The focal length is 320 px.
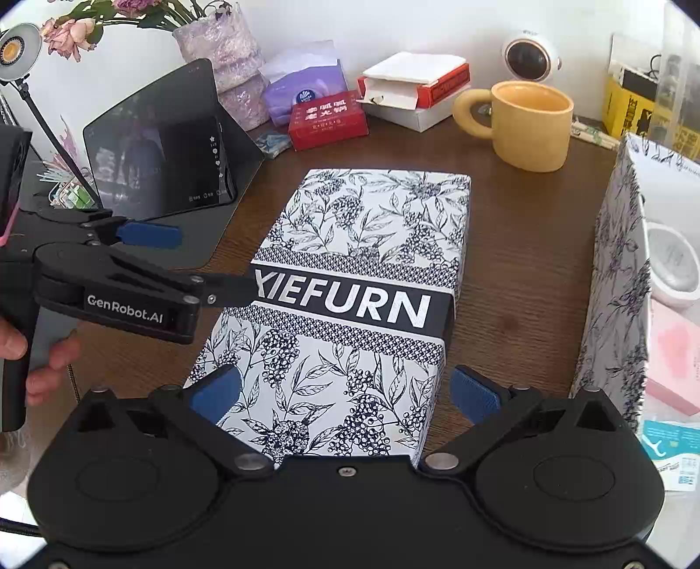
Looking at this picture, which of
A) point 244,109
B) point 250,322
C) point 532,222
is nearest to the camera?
point 250,322

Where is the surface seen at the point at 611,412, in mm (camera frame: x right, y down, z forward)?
(72, 33, 61)

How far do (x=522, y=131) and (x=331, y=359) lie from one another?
28.8cm

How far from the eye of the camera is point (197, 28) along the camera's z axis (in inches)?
13.70

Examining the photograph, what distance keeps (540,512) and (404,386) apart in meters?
0.137

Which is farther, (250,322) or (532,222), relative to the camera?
(532,222)

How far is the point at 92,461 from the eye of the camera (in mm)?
43

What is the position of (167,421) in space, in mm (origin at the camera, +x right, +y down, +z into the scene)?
(-43, 33, 66)

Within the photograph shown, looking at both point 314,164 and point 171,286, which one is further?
point 314,164

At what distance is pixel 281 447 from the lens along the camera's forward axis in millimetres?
166

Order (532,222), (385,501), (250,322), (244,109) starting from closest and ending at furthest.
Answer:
(385,501)
(250,322)
(532,222)
(244,109)

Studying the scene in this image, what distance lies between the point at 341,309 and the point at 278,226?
0.110m

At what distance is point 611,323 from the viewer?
134 millimetres

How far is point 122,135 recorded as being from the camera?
1.178 feet

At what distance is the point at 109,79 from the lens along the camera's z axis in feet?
2.113

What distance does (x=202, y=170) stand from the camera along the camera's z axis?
0.368 m

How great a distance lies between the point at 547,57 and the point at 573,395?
0.395 metres

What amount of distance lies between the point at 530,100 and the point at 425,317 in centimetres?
30.7

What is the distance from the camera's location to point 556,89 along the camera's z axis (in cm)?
35.0

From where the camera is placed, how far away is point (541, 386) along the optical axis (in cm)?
18.3

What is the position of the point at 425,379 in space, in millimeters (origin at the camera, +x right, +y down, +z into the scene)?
(45, 51, 171)

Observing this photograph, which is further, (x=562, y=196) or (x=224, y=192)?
(x=224, y=192)

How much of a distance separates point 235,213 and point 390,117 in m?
0.248
